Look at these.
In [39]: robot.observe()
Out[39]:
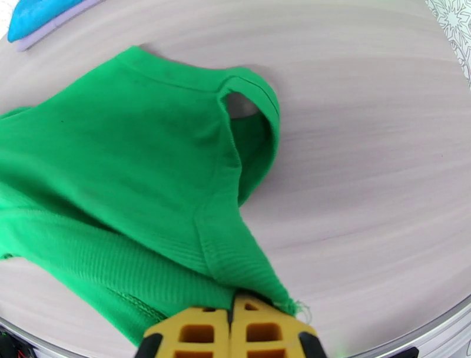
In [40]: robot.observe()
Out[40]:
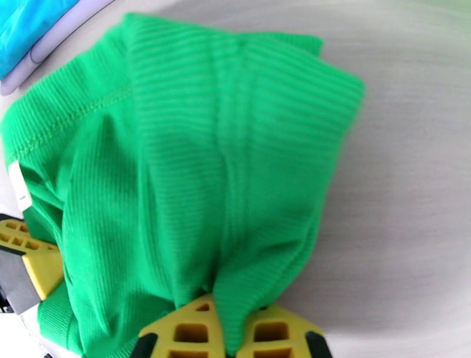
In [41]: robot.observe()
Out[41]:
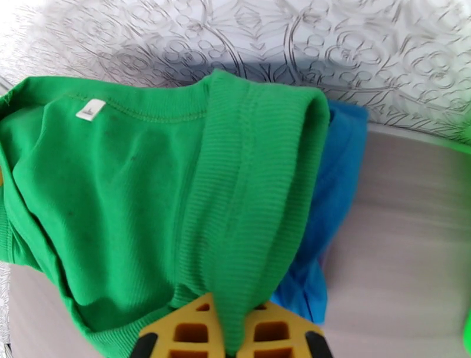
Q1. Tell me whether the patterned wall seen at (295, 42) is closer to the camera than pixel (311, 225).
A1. No

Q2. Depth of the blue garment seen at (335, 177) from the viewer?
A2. The blue garment seen at (335, 177) lies at roughly 0.139 m from the camera.

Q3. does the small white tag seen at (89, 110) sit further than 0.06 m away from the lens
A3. Yes

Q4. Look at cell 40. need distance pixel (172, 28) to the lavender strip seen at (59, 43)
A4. Pixel (172, 28) and the lavender strip seen at (59, 43) sit about 0.154 m from each other.

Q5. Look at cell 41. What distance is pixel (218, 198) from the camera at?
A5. From where the picture was taken, pixel (218, 198) is about 0.090 m away.

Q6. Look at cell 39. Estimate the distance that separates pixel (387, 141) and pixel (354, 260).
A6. The estimated distance from pixel (354, 260) to pixel (387, 141) is 0.114 m.

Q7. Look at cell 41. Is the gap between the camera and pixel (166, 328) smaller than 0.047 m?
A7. No

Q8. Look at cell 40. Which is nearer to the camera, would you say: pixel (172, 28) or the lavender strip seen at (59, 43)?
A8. Between pixel (172, 28) and the lavender strip seen at (59, 43), the one that comes first in depth is pixel (172, 28).

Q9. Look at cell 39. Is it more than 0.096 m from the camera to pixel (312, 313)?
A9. Yes

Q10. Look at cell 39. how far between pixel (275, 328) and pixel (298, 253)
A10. Pixel (275, 328) and pixel (298, 253) sit about 0.140 m from each other.

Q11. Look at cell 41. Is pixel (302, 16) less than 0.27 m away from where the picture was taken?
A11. Yes

